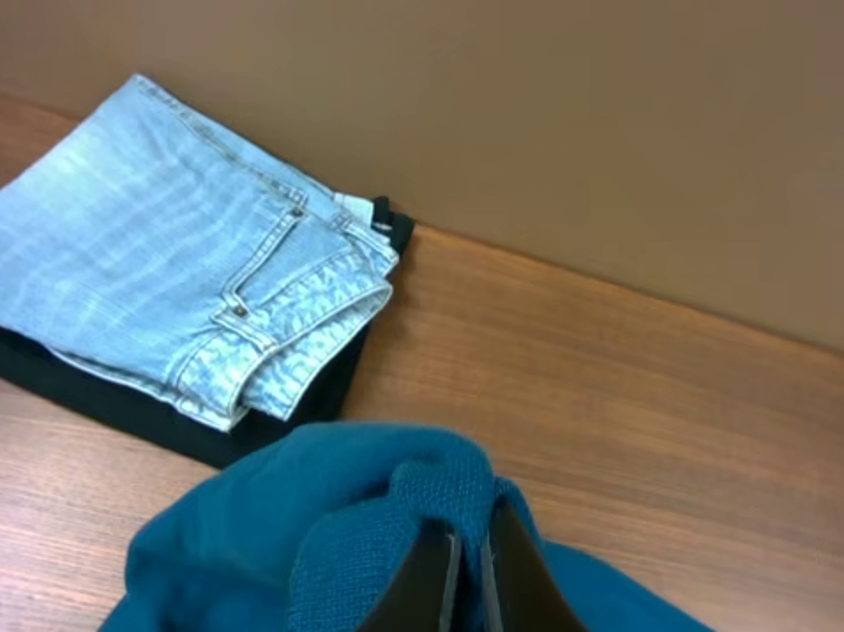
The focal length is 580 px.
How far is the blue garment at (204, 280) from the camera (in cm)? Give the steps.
Physical span ≈ 27.0 cm
Edge pixels: (18, 177), (334, 353)
Span in the image = √((334 - 18)² + (353 - 177)²) = 362 px
Distance = focal length · physical span / span in the image = 580 · 27.0 / 362 = 43.3 cm
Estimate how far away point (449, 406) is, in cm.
48.3
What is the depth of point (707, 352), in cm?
59.8
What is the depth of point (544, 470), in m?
0.48
